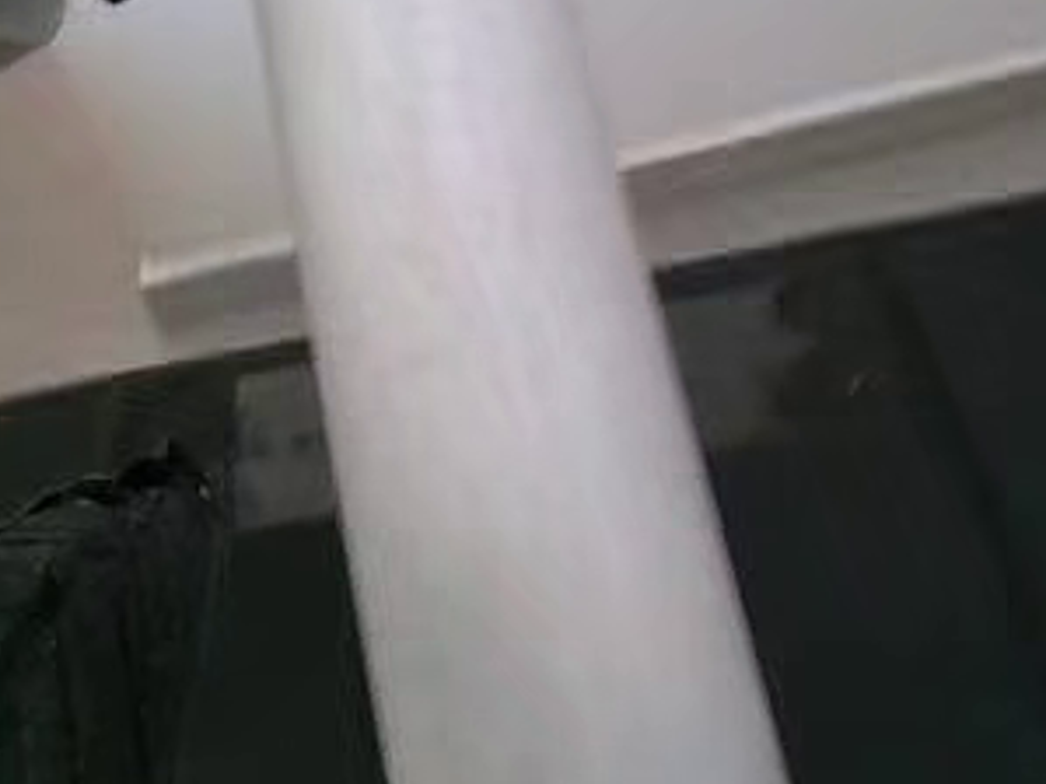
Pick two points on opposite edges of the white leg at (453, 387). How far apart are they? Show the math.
Real span ≈ 3.1 cm
Edges: (329, 419), (661, 336)
Span in pixels = √((661 − 329)² + (419 − 336)²) = 342 px
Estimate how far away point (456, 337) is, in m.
0.124
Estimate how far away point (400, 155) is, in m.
0.129
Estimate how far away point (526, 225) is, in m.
0.127
